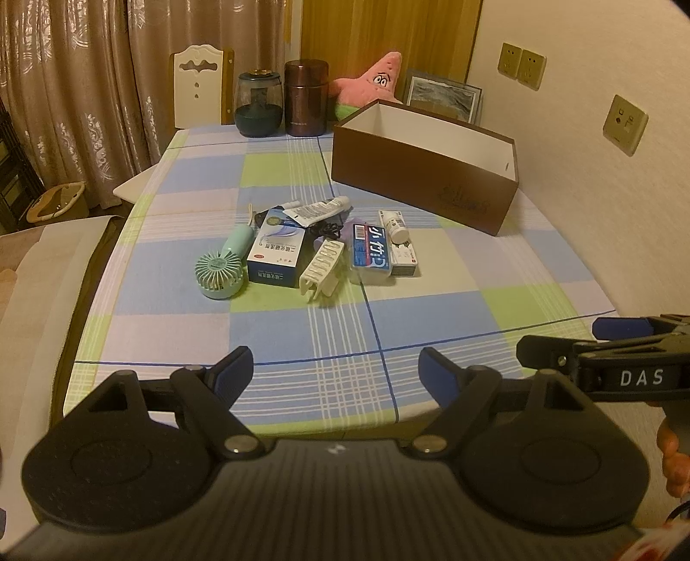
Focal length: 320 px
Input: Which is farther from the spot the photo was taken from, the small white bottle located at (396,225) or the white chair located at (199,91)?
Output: white chair
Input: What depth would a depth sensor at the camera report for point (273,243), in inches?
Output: 16.6
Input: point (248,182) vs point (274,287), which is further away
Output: point (248,182)
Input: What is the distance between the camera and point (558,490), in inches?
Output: 1.5
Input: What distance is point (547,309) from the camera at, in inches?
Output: 16.6
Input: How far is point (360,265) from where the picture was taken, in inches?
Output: 16.2
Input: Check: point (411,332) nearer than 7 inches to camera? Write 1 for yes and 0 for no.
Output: 0
